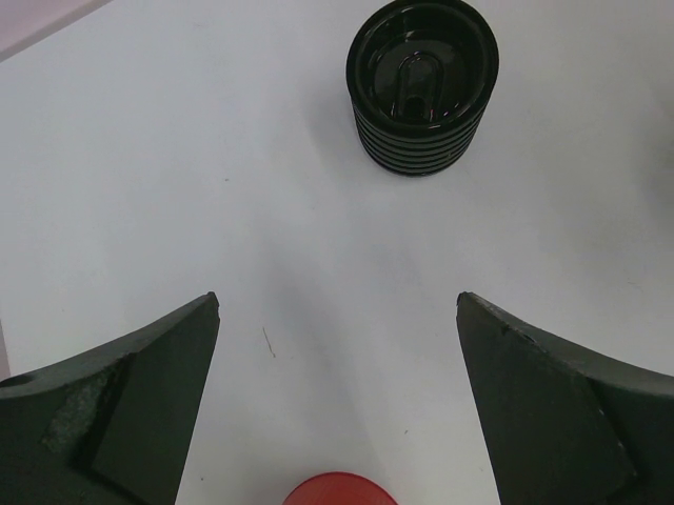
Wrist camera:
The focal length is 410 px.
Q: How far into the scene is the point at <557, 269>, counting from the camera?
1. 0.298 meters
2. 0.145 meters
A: 1.
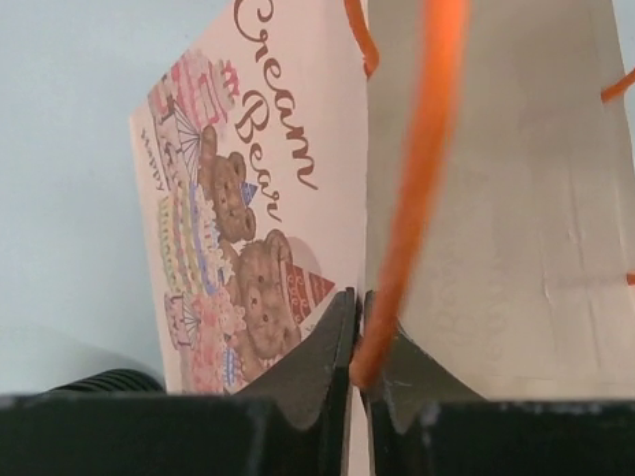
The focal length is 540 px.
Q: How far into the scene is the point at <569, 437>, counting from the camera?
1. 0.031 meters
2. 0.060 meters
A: 1.
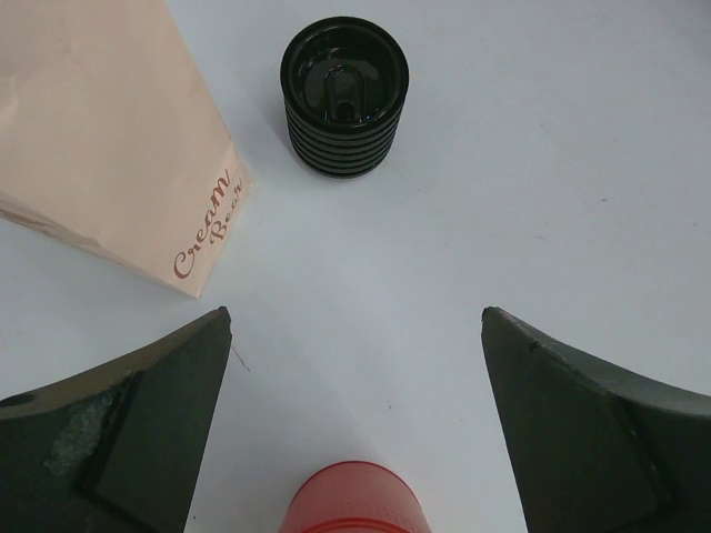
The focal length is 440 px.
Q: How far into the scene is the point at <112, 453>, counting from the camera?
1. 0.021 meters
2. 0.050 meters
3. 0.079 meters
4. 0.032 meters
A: 3.
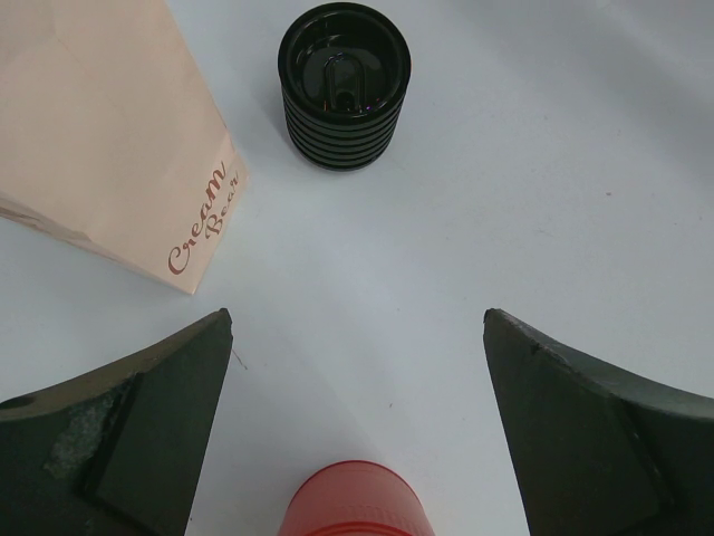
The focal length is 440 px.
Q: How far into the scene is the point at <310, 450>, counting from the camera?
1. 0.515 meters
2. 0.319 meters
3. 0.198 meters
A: 2.
